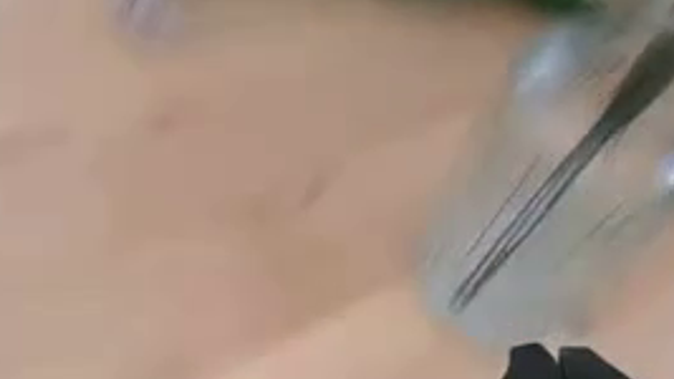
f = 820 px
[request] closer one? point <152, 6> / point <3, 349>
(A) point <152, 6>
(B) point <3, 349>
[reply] (B) point <3, 349>
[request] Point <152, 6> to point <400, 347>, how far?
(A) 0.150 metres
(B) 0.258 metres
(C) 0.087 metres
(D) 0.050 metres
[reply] (A) 0.150 metres
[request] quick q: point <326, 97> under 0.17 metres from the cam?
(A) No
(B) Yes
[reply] (A) No
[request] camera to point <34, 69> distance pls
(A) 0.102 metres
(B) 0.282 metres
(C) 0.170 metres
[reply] (B) 0.282 metres
